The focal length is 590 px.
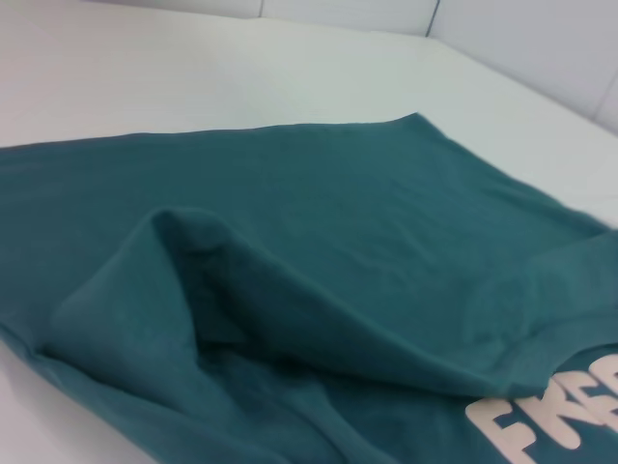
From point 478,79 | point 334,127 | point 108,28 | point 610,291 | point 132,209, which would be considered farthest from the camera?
point 478,79

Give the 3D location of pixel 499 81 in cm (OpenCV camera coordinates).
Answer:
(33.4, -26.1, 100.4)

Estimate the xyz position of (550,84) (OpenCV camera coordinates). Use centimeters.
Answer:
(41.2, -25.2, 98.7)

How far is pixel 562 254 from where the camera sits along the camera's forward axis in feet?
1.658

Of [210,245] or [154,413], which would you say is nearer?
[154,413]

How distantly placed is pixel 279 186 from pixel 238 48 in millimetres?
380

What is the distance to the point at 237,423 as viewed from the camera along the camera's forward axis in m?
0.271

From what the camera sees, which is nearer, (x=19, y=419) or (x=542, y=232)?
(x=19, y=419)

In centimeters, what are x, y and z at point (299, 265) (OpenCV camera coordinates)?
(-0.2, 2.0, 39.8)

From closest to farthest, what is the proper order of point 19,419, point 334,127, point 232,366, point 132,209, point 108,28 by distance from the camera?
point 19,419
point 232,366
point 132,209
point 334,127
point 108,28

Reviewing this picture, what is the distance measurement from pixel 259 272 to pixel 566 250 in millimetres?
325

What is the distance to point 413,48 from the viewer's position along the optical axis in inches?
41.61

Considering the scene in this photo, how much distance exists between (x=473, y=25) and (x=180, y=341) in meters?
0.987

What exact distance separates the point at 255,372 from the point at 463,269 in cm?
21.0

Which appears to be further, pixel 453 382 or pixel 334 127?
pixel 334 127

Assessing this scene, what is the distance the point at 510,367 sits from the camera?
14.14 inches

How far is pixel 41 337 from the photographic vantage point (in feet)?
0.940

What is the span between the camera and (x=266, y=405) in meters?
0.287

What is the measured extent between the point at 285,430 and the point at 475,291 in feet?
0.672

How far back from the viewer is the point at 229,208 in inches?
17.25

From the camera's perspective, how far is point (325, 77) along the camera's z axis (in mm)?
780

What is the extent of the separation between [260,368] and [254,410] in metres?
0.027

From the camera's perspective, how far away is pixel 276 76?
2.405 feet
